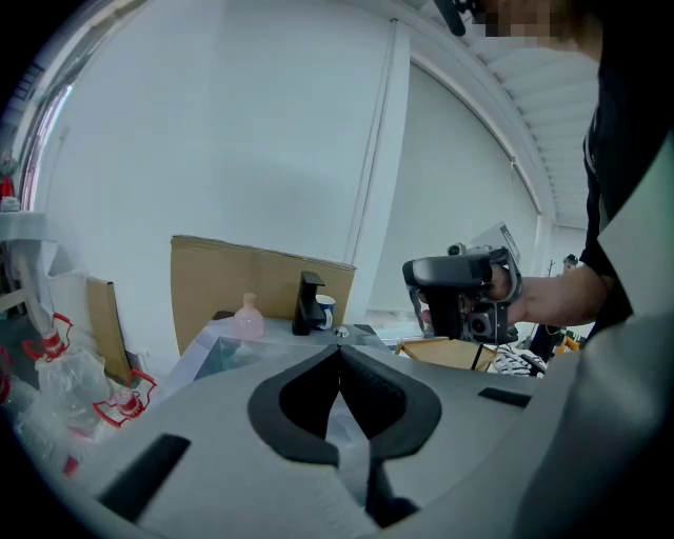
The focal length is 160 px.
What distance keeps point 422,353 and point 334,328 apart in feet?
1.577

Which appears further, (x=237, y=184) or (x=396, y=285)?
(x=396, y=285)

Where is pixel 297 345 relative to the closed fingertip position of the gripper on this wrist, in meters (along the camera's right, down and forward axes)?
(-0.109, 0.146, 0.262)

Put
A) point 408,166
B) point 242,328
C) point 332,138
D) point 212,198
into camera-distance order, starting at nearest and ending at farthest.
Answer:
point 242,328 < point 212,198 < point 332,138 < point 408,166

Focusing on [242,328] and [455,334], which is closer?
[455,334]

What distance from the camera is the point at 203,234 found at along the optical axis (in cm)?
41.6

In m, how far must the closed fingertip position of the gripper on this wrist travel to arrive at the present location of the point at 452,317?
0.145

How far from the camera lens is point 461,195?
0.828 m

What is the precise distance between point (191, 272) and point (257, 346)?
12.91 inches

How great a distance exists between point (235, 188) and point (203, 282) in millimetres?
314

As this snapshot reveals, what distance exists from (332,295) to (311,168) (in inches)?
17.03

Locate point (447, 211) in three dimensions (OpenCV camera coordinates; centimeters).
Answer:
(65.2, -33.6, 81.0)

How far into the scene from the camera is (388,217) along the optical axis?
546mm

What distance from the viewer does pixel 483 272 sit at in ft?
0.421

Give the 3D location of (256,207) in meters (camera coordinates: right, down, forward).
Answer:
(-0.256, -0.188, 0.454)

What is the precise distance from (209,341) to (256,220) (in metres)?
0.365

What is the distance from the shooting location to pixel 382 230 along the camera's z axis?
549 millimetres

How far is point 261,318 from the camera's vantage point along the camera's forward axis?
1.246ft

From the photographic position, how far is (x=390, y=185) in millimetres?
529

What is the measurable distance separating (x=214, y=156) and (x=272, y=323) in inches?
22.62

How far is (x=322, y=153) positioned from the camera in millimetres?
480

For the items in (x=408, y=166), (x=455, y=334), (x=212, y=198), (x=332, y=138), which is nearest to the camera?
(x=455, y=334)

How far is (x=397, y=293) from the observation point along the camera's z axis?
83.1cm

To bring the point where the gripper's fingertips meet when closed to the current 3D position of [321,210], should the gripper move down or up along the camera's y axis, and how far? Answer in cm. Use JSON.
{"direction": "up", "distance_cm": 24.5}

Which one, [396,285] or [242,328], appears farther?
[396,285]

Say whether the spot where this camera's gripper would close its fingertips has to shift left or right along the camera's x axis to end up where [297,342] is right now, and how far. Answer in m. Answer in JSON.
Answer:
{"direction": "left", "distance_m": 0.111}

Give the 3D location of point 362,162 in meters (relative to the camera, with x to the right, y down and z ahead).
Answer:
(0.092, -0.385, 0.518)
